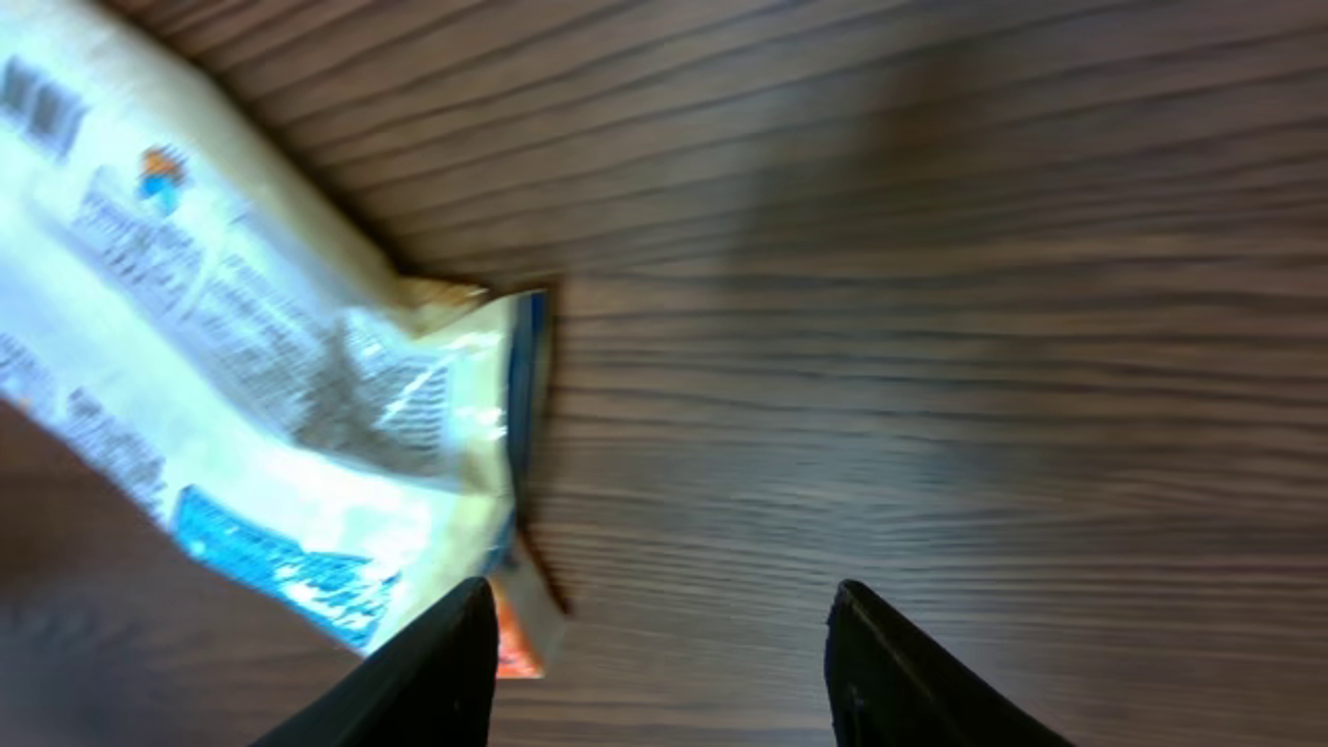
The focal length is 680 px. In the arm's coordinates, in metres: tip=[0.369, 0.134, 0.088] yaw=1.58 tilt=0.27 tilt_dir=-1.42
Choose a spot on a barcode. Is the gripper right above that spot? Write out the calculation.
Barcode: pixel (38, 104)
Spot straight below the gripper: (754, 349)
Offset right in the picture ≈ -0.189 m
Offset up in the picture ≈ 0.058 m
Picture right, in the arm's axes = (cos(yaw), sin(yaw)) = (cos(1.58), sin(1.58)) = (-0.009, 1.000)
Picture up, in the arm's axes = (-sin(yaw), cos(yaw)) = (-1.000, -0.009)
Move = offset right * picture right + offset up * picture up = -0.189 * (-0.009, 1.000) + 0.058 * (-1.000, -0.009) = (-0.056, -0.190) m
New position = tip + move = (0.369, 0.134) + (-0.056, -0.190) = (0.313, -0.056) m
Length of the move = sqrt((-0.056)^2 + (-0.190)^2) = 0.198 m
Lined up (within 0.02 m)? 0.198 >= 0.02, so no
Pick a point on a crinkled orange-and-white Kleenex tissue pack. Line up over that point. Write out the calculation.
Crinkled orange-and-white Kleenex tissue pack: pixel (293, 391)
Spot straight below the gripper: (754, 349)
Offset right in the picture ≈ -0.122 m
Offset up in the picture ≈ -0.014 m
Picture right, in the arm's axes = (cos(yaw), sin(yaw)) = (cos(1.58), sin(1.58)) = (-0.009, 1.000)
Picture up, in the arm's axes = (-sin(yaw), cos(yaw)) = (-1.000, -0.009)
Move = offset right * picture right + offset up * picture up = -0.122 * (-0.009, 1.000) + (-0.014) * (-1.000, -0.009) = (0.015, -0.122) m
New position = tip + move = (0.369, 0.134) + (0.015, -0.122) = (0.384, 0.012) m
Length of the move = sqrt(0.015^2 + (-0.122)^2) = 0.123 m
Lined up already (within 0.02 m)? 0.123 >= 0.02, so no
